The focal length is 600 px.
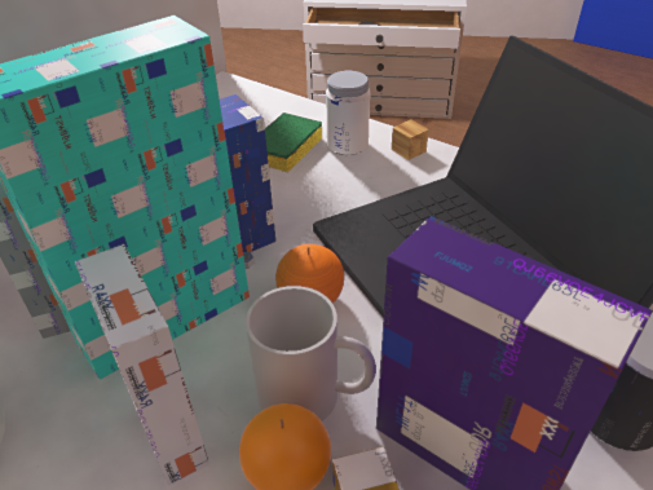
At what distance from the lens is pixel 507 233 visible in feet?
2.437

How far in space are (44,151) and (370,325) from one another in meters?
0.363

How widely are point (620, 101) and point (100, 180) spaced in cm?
51.9

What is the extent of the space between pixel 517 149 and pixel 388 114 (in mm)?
1723

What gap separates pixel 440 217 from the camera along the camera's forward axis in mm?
767

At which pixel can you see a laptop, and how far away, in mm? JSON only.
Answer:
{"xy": [559, 184], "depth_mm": 689}

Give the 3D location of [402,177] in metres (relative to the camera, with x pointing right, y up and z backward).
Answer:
(0.110, 0.096, -0.859)

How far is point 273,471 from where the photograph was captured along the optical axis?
45.9 centimetres

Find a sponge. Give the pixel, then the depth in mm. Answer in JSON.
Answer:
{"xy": [291, 140], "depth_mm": 886}

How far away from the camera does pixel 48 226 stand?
479 millimetres

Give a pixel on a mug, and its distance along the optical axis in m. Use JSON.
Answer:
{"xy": [307, 369], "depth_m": 0.497}

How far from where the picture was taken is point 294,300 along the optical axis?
0.547 meters

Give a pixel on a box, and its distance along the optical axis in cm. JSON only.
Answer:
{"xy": [118, 170], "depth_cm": 49.3}

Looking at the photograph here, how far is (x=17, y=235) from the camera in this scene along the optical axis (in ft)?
1.827

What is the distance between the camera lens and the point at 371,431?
549 millimetres

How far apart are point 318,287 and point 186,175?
0.179m

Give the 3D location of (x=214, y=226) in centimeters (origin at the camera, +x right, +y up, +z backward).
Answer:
(-11.2, 1.8, -59.3)

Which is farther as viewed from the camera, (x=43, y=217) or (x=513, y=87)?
(x=513, y=87)

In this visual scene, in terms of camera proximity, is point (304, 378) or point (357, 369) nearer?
point (304, 378)

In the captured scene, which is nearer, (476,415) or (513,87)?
(476,415)

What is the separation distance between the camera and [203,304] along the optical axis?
64.0 centimetres
